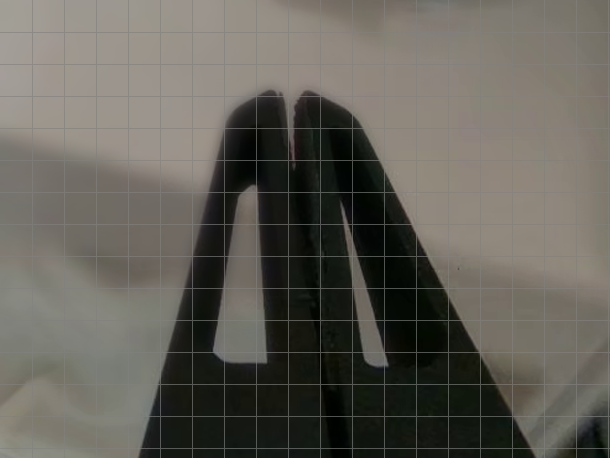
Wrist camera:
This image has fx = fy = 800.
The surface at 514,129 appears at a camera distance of 17.7 in.
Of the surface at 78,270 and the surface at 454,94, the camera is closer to the surface at 454,94.
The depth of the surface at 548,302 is 16.1 in.
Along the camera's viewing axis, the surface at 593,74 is 19.0 in out.
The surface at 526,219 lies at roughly 16.3 in from the camera.
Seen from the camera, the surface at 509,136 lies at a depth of 17.5 in.
